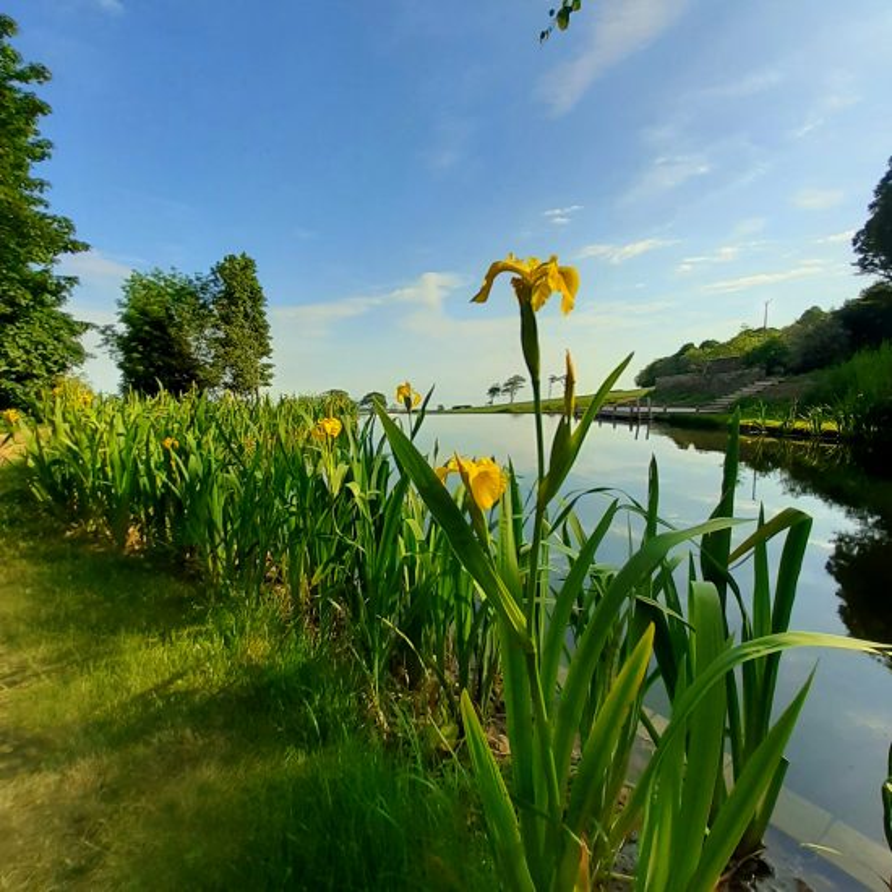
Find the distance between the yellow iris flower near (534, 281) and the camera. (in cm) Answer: 51.7 centimeters
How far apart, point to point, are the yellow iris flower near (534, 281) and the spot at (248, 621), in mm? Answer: 465 millimeters
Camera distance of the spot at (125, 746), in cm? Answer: 60.3 centimeters
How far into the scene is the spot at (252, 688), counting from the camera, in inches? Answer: 24.8 inches
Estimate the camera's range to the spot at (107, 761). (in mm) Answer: 597 millimeters
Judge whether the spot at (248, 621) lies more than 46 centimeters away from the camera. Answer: Yes
